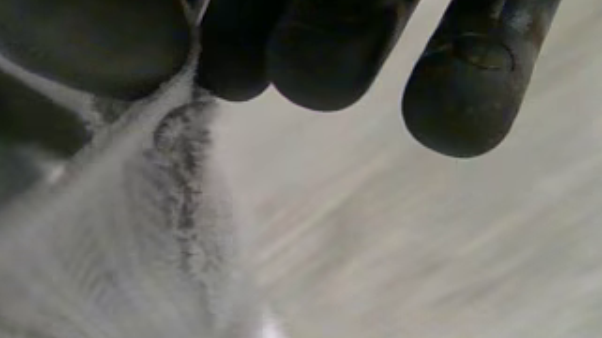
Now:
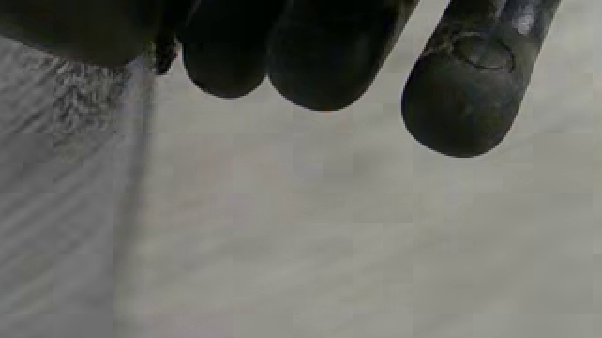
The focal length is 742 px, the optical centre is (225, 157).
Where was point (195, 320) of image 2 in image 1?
out of view
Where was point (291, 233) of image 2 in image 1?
out of view
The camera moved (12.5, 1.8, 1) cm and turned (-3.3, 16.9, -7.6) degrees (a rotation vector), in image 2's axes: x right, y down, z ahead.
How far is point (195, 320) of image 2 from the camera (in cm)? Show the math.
Match in image 1: out of view, so can't triangulate
Depth by eye ≈ 55.2 cm
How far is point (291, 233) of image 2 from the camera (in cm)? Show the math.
Match in image 1: out of view, so can't triangulate
Depth by eye ≈ 54.5 cm
